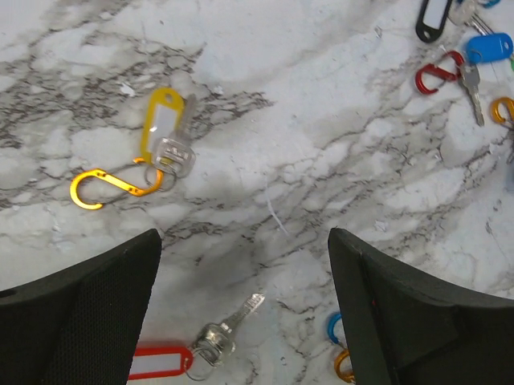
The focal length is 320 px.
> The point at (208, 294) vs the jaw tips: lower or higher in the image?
In the image, the point at (208, 294) appears lower than the jaw tips.
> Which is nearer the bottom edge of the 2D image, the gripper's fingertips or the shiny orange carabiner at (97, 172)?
The gripper's fingertips are closer to the bottom edge than the shiny orange carabiner at (97, 172).
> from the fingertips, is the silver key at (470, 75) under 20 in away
yes
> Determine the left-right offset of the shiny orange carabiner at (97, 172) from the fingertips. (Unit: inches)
3.4 in to the left, more or less.
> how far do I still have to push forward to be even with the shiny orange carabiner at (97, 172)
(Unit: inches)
The shiny orange carabiner at (97, 172) is 1.8 in ahead.
